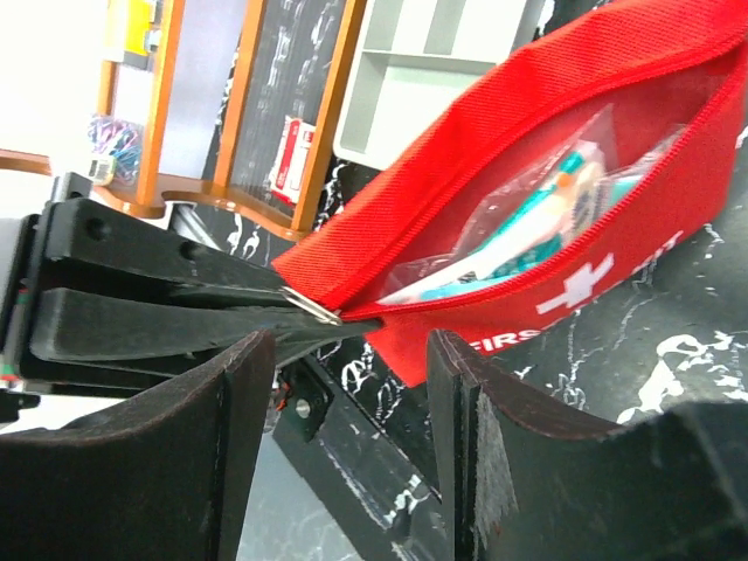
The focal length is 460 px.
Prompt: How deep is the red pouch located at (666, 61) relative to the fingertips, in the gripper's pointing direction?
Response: 0.061 m

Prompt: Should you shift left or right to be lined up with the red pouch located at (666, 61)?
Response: Right

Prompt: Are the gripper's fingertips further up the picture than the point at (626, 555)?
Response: Yes

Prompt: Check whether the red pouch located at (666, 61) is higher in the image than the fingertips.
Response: Yes

